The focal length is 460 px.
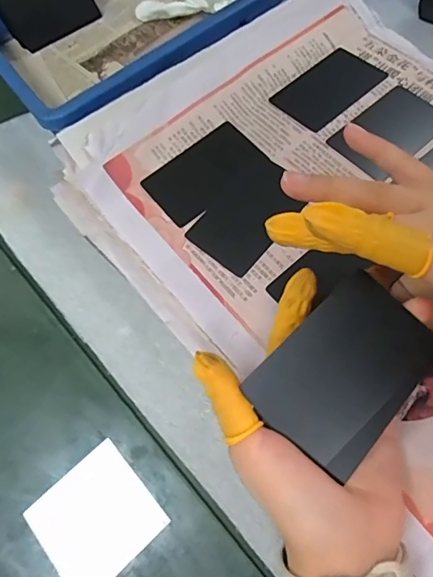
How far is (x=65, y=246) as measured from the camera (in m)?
0.37

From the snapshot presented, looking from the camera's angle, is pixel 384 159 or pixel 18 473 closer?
pixel 384 159

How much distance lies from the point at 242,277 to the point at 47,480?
17.9cm

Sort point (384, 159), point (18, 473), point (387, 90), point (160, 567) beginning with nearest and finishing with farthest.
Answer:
1. point (384, 159)
2. point (160, 567)
3. point (18, 473)
4. point (387, 90)

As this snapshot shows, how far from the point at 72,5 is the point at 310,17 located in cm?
25.6

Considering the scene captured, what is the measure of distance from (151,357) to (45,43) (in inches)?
14.19

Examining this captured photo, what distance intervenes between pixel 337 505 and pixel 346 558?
0.067 feet

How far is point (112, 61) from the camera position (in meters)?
0.45

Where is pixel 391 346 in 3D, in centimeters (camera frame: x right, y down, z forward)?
(11.5, 3.8, 29.3)

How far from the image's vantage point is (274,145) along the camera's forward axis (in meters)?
0.34

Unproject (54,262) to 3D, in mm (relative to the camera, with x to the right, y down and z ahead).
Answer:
(-125, -21, 367)

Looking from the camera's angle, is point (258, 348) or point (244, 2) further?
point (244, 2)

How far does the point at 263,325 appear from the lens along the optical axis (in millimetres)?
286

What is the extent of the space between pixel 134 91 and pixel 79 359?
204mm

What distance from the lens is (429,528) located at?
23.2 centimetres

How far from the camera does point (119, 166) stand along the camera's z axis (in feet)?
1.11

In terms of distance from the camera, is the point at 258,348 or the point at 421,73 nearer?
the point at 258,348

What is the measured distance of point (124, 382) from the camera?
1.068 feet

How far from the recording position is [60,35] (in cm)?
48.2

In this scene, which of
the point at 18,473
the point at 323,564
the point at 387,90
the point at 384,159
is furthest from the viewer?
the point at 387,90

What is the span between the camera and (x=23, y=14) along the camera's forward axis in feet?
1.52

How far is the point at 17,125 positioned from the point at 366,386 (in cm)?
37.1

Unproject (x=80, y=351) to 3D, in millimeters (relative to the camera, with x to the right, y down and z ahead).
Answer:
(-97, 45, 342)
